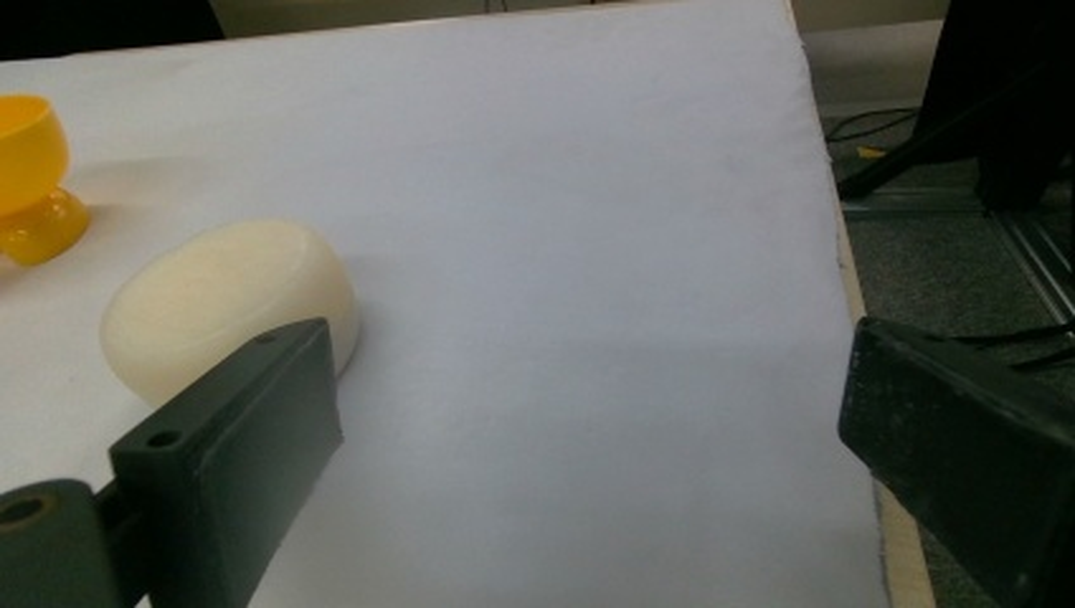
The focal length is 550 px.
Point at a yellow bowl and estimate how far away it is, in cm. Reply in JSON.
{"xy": [41, 214], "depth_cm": 25.3}
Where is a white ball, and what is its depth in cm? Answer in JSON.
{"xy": [252, 279], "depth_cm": 15.4}
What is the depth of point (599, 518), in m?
0.13
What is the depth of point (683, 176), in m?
0.22
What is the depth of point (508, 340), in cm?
17.2
